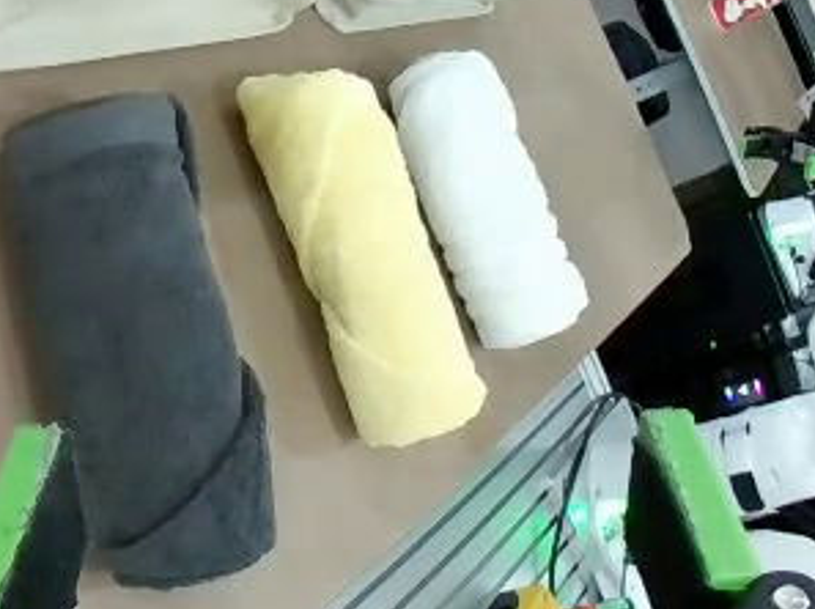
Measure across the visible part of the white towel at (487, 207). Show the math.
True size: about 20.6 cm
Endpoints: (428, 59), (540, 339)
Size in the image = sqrt((540 - 428)^2 + (339 - 59)^2) = 302 px
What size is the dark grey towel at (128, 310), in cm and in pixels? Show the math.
True size: about 20.0 cm
Endpoints: (74, 109), (201, 580)
Size in the image = sqrt((201 - 74)^2 + (580 - 109)^2) = 488 px
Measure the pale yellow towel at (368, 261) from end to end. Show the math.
True size: about 21.2 cm
Endpoints: (299, 74), (433, 434)
Size in the image = sqrt((433 - 299)^2 + (434 - 74)^2) = 384 px
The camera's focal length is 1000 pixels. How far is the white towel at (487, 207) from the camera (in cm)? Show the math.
Distance = focal length * true size / size in the image = 1000 * 20.6 / 302 = 68.2 cm
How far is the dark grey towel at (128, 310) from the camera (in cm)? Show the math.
Distance = focal length * true size / size in the image = 1000 * 20.0 / 488 = 41.0 cm
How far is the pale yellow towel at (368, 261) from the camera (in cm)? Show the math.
Distance = focal length * true size / size in the image = 1000 * 21.2 / 384 = 55.2 cm
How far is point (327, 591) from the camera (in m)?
0.50
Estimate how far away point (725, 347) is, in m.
2.12
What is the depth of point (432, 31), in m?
0.81
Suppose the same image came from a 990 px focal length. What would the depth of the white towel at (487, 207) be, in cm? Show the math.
Distance = focal length * true size / size in the image = 990 * 20.6 / 302 = 67.5 cm
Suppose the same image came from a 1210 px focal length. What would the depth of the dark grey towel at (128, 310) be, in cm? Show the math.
Distance = focal length * true size / size in the image = 1210 * 20.0 / 488 = 49.6 cm
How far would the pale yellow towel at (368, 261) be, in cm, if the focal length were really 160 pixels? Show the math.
Distance = focal length * true size / size in the image = 160 * 21.2 / 384 = 8.8 cm
